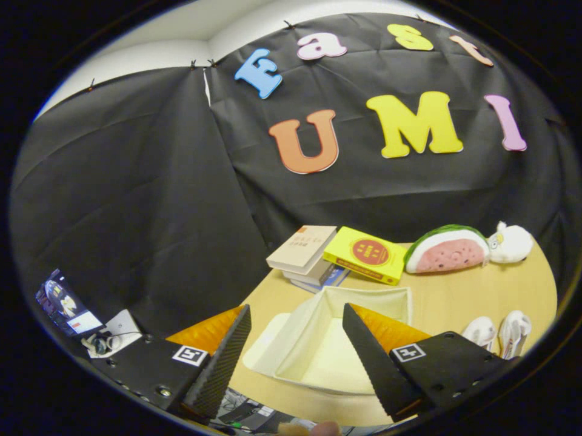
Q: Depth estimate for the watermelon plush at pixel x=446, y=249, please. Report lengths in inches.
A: I'd estimate 17.4 inches.
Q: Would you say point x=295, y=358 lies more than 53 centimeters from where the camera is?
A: No
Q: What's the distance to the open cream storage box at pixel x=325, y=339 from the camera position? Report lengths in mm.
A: 383 millimeters.
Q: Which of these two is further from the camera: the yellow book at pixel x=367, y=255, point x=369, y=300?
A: I'd go with the yellow book at pixel x=367, y=255.
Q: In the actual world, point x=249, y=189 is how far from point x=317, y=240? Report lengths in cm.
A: ~54.0 centimeters
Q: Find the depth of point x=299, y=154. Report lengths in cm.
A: The depth is 88.2 centimeters.
